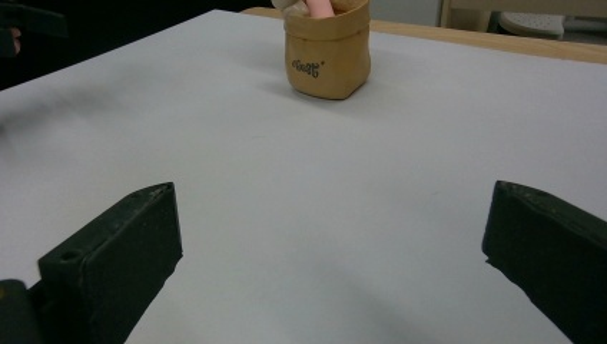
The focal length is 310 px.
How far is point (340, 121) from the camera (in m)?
0.272
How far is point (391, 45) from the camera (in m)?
0.377
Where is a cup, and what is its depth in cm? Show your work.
Location: (328, 55)
Endpoints: (285, 50), (368, 50)
Apparent size = 368 − 285 = 83 px
Real size ≈ 7.7 cm
Depth = focal length × real size ÷ apparent size = 310 × 7.7 ÷ 83 = 28.8 cm
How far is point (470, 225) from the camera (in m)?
0.174
